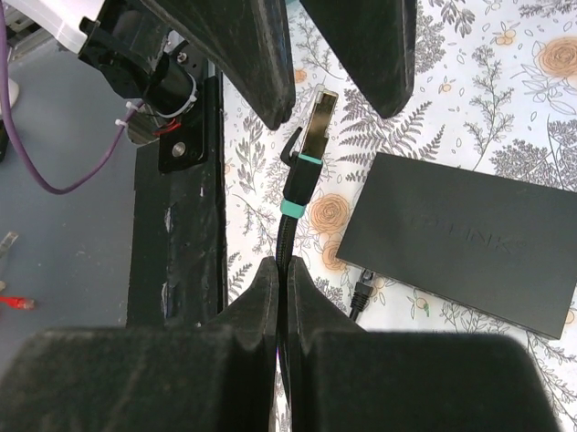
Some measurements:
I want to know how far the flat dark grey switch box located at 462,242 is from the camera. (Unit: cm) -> Approximately 26.1 cm.
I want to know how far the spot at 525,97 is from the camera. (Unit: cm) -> Approximately 30.0 cm.
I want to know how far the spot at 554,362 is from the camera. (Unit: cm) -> Approximately 23.7 cm.
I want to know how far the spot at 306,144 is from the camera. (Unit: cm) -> Approximately 11.7 cm.
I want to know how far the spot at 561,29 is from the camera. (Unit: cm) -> Approximately 30.6 cm.
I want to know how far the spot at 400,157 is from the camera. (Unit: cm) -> Approximately 30.2 cm.
